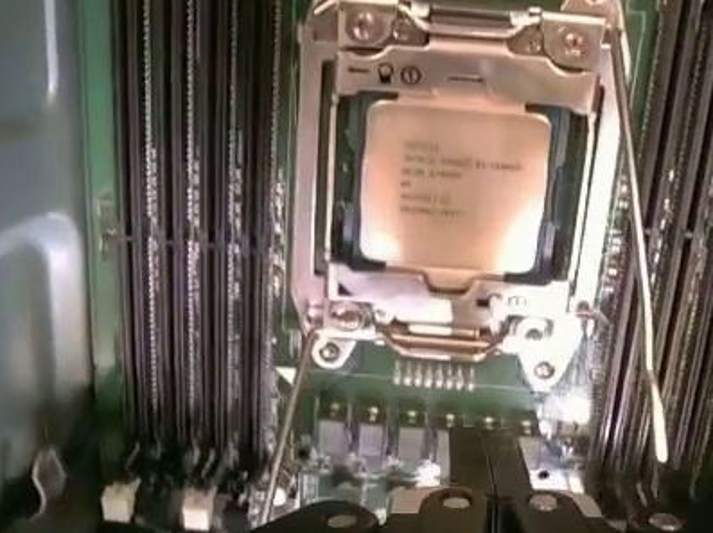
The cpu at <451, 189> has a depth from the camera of 162 mm.
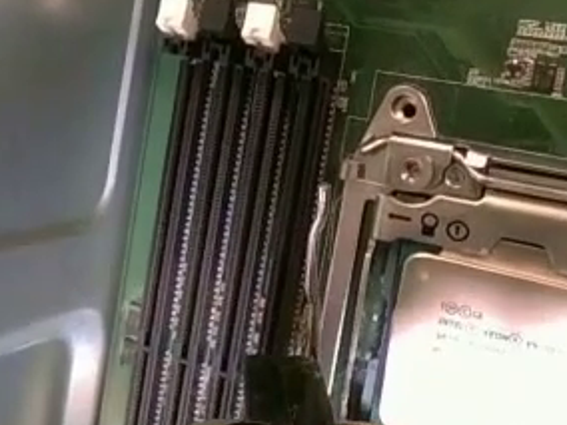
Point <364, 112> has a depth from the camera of 171 mm.
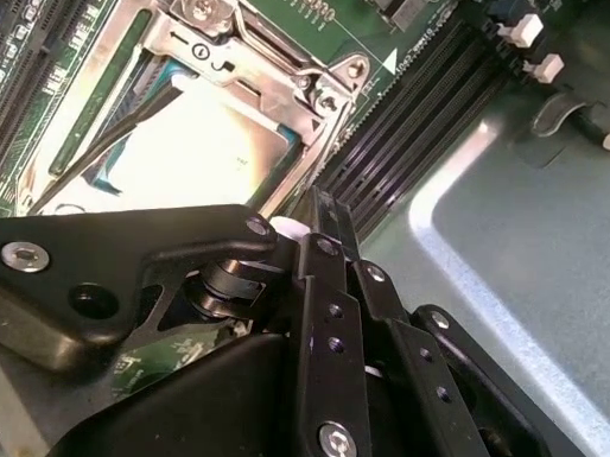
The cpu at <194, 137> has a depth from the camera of 131 mm.
